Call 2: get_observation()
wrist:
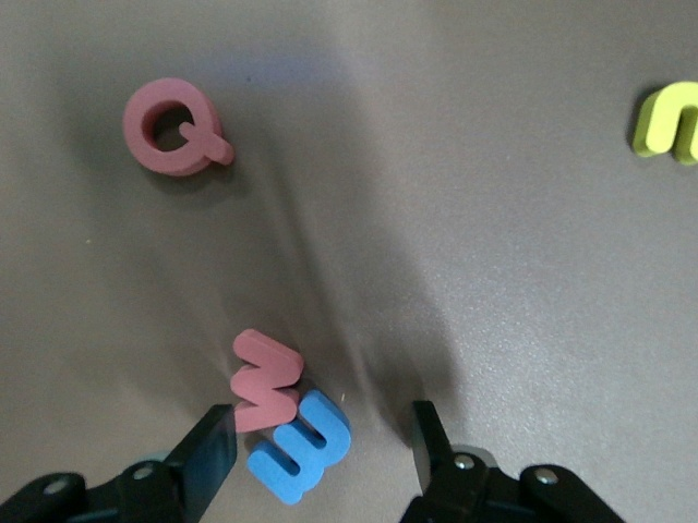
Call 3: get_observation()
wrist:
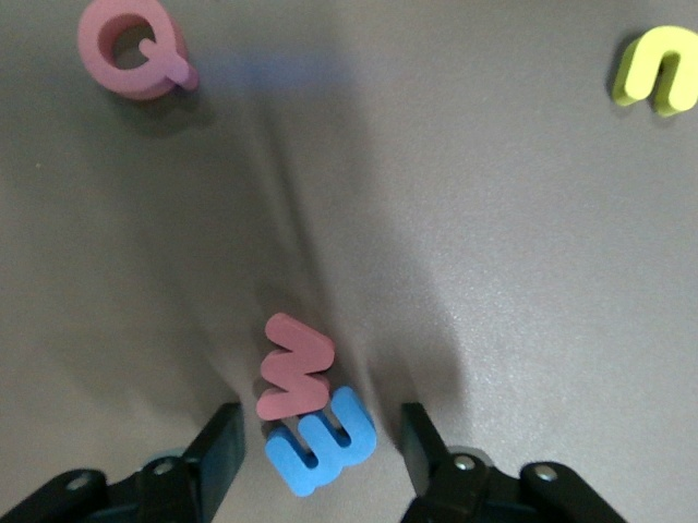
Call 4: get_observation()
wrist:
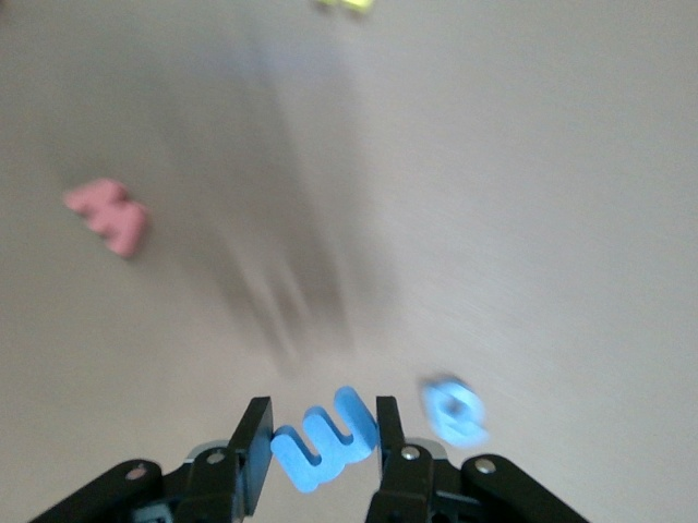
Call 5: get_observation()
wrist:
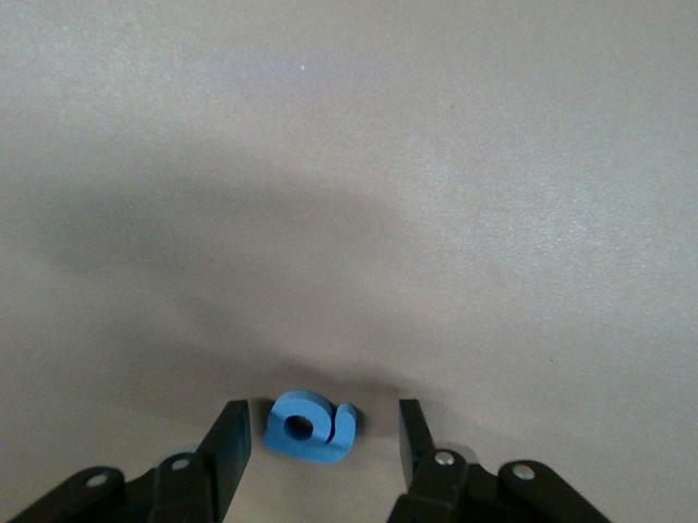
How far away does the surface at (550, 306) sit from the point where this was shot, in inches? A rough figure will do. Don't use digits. Six inches
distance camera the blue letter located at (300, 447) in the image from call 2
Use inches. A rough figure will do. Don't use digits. Six inches
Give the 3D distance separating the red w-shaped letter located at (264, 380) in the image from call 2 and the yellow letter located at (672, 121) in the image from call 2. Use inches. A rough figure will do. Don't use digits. Six inches
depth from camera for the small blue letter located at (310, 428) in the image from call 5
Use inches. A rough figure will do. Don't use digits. Six inches
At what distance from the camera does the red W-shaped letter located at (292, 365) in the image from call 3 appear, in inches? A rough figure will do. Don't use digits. Six inches
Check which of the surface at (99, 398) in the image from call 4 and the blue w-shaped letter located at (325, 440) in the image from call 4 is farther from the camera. The surface at (99, 398) in the image from call 4
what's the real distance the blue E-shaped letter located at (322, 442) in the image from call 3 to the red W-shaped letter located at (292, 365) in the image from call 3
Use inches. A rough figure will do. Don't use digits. One inch
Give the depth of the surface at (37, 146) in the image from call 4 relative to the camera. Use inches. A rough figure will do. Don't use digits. Eight inches
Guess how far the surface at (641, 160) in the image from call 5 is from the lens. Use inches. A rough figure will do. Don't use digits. Six inches
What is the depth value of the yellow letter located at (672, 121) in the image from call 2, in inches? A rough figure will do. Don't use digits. Five inches
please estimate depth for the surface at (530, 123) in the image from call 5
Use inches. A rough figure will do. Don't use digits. Six inches
